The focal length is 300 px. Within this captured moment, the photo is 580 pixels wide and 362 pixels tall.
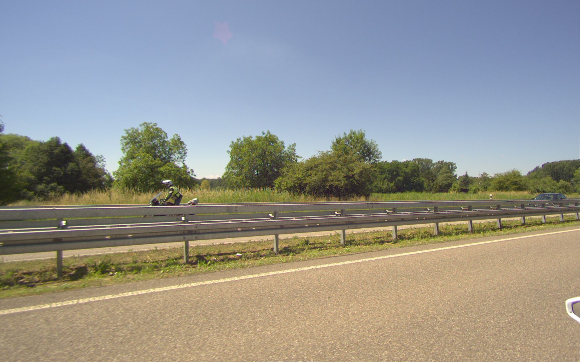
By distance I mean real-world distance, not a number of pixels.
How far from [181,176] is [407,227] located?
4143 centimetres

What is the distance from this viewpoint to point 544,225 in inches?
457

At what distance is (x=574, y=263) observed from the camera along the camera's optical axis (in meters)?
5.93

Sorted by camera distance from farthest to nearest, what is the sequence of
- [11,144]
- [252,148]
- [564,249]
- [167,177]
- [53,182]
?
[53,182] → [252,148] → [167,177] → [11,144] → [564,249]

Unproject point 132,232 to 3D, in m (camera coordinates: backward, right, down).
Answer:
(-5.17, -2.77, 0.82)

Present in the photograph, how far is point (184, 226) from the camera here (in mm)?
5616

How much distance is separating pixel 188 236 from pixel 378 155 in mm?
31803

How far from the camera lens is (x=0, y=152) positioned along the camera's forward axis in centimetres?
1592

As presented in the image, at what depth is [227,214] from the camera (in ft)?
22.0

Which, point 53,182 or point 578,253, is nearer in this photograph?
point 578,253

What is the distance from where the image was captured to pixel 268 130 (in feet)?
170

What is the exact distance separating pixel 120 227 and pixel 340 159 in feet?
89.9

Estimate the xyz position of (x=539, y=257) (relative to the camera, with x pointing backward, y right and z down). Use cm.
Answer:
(-637, 531, 153)

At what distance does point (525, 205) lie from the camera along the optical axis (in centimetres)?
1383

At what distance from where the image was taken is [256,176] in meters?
50.0

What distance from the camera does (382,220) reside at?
823 cm

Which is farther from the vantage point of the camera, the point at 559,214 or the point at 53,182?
the point at 53,182

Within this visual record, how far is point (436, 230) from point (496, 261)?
4.03 metres

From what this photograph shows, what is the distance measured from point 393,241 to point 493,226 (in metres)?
5.80

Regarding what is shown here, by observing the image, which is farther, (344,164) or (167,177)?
(167,177)

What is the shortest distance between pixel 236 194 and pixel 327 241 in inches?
615

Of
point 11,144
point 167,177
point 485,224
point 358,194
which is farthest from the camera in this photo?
point 167,177

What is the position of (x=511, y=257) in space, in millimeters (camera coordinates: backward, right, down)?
(-6398, 4713, 1534)
